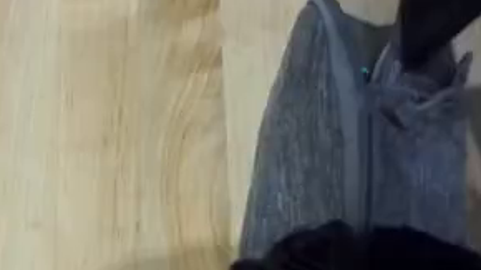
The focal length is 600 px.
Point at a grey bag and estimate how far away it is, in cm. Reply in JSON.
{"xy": [362, 151], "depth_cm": 21.8}
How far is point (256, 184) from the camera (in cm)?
24.8
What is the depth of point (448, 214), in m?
0.230
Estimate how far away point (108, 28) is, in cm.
33.7
